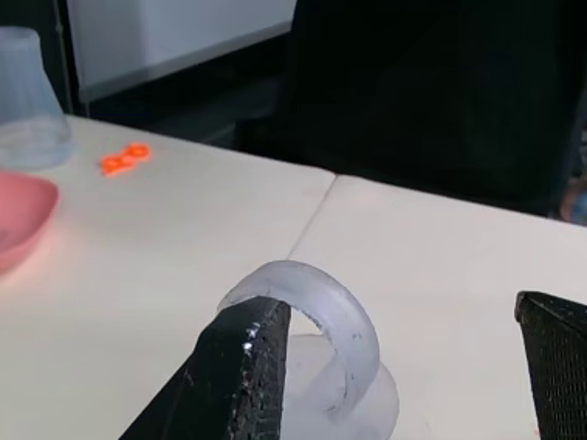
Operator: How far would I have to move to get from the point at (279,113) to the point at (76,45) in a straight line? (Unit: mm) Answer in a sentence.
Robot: The actual distance between the point at (279,113) and the point at (76,45) is close to 415 mm.
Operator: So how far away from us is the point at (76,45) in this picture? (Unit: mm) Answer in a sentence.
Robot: The estimated depth of the point at (76,45) from the camera is 1050 mm.
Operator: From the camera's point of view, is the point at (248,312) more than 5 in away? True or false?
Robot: False.
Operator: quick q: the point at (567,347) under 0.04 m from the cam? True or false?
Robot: False.
